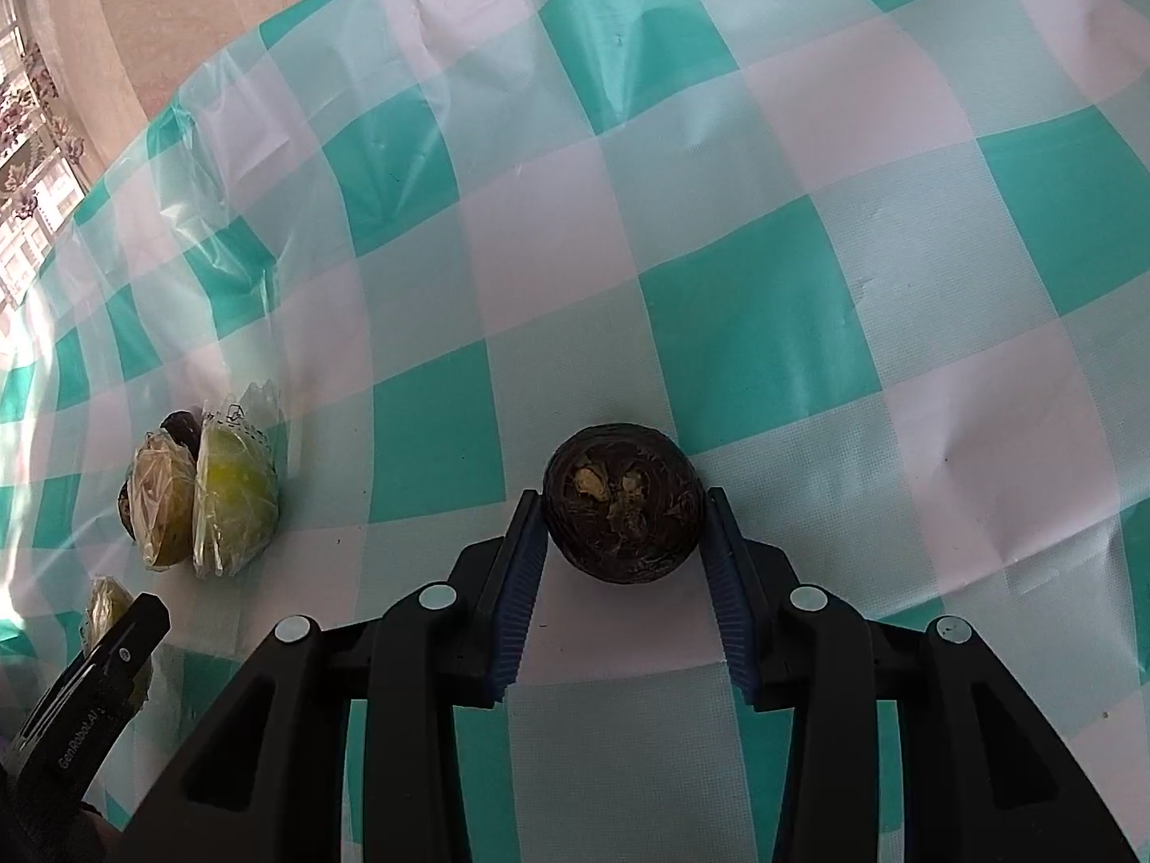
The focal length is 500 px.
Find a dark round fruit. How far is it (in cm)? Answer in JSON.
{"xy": [623, 502], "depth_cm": 10.4}
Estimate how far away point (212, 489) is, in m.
0.12
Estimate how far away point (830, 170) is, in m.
0.12
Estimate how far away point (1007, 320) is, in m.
0.10
